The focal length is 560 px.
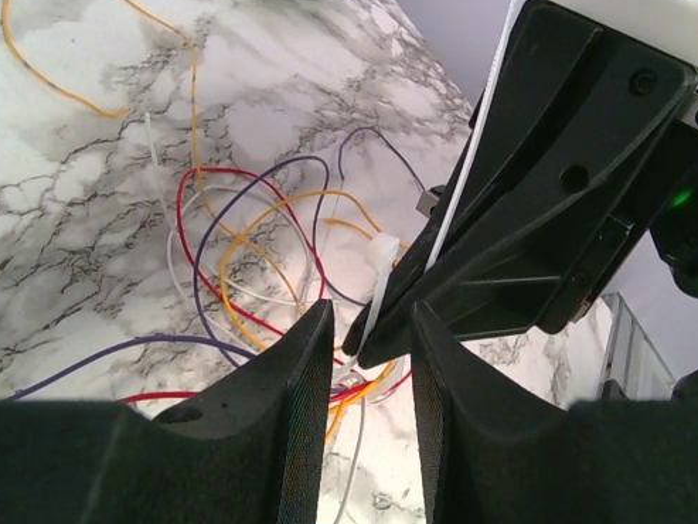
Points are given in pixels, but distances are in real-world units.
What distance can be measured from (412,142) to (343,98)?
0.281 ft

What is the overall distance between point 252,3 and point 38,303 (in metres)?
0.307

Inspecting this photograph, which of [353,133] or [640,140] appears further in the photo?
[353,133]

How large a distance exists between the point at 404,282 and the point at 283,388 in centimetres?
8.1

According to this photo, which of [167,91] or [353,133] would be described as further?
[353,133]

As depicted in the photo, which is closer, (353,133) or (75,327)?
(75,327)

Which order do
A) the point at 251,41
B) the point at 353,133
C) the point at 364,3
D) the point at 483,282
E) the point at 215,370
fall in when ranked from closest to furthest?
1. the point at 483,282
2. the point at 215,370
3. the point at 251,41
4. the point at 353,133
5. the point at 364,3

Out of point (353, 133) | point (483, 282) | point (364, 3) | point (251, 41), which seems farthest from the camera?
point (364, 3)

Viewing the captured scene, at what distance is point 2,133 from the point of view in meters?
0.235

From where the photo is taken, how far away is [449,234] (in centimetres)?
16.6

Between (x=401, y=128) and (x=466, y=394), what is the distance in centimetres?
44.5

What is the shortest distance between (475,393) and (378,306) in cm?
7.8

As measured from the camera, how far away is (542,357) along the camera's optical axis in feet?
1.586

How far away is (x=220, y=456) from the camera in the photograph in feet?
0.157

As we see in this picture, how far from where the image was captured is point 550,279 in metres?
0.192

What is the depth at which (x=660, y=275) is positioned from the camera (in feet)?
2.337

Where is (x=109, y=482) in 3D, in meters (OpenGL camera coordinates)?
(-0.015, -0.014, -0.036)

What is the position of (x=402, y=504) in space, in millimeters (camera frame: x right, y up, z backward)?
(28, -126, -290)

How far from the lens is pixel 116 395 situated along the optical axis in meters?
0.217

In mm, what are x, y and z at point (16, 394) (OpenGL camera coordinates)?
(-112, -45, -194)

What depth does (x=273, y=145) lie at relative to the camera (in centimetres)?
36.0

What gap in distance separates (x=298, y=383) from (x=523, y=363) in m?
0.399

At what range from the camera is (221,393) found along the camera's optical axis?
0.088 metres
